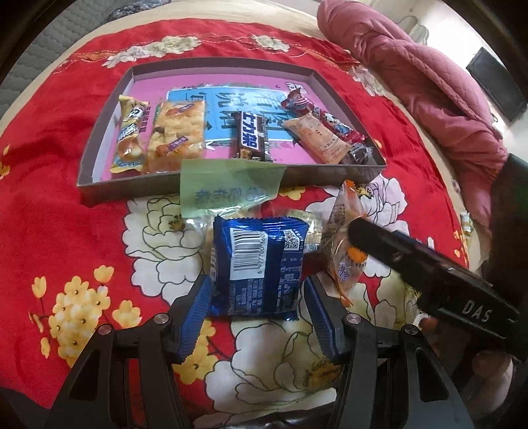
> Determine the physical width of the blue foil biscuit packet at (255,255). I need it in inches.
2.2 inches
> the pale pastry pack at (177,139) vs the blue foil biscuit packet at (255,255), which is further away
the pale pastry pack
